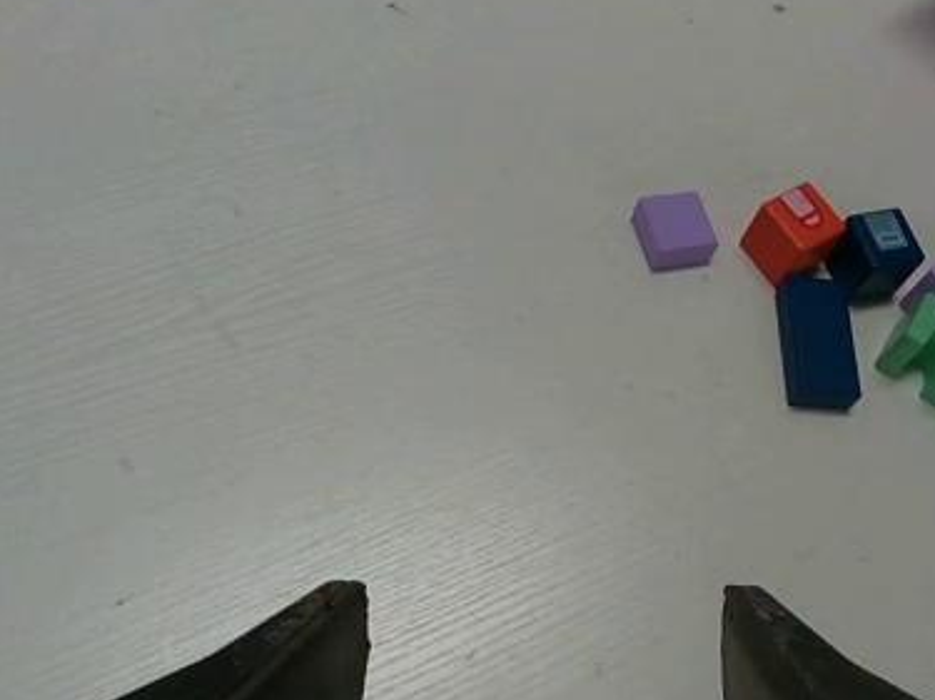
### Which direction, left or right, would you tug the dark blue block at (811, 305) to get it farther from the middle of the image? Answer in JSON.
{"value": "right"}

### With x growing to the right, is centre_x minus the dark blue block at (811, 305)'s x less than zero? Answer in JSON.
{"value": "yes"}

